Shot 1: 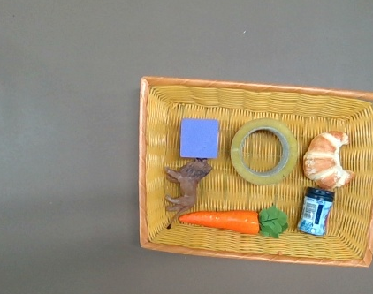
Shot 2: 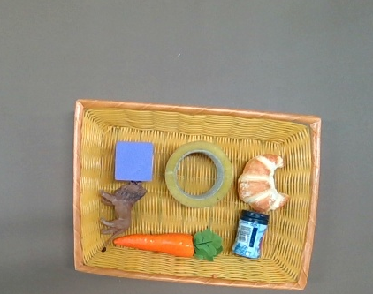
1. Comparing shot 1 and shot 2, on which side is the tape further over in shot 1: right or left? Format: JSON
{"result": "right"}
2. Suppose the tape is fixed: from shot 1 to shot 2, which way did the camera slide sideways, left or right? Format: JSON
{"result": "right"}
